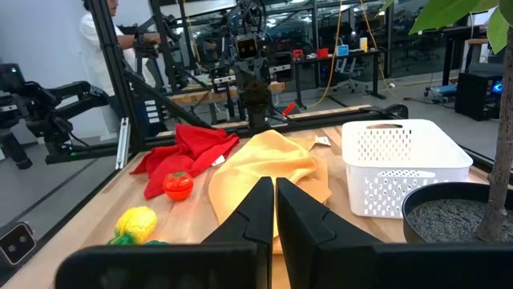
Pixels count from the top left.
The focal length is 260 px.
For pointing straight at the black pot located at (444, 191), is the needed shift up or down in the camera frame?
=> Down.
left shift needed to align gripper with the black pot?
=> No.
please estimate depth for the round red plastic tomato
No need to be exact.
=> 466 millimetres.
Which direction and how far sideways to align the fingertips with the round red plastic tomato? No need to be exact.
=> Left by 146 millimetres.
